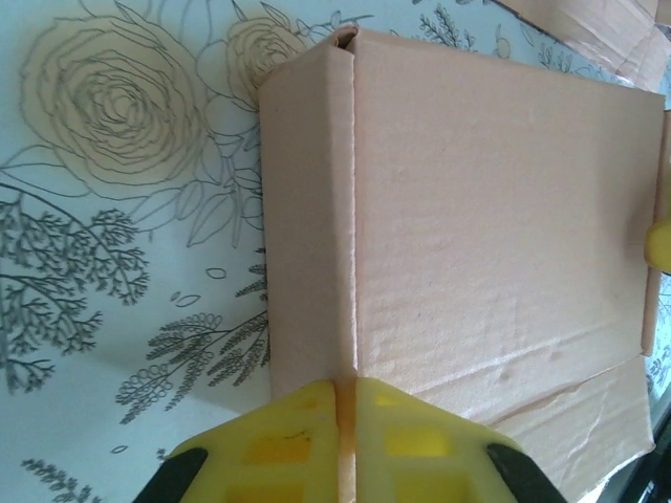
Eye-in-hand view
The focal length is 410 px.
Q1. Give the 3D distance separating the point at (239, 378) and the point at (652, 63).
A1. Estimated: 33.6 centimeters.

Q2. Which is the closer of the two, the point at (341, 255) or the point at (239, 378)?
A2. The point at (341, 255) is in front.

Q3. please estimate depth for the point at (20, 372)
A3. Depth: 8.7 centimeters.

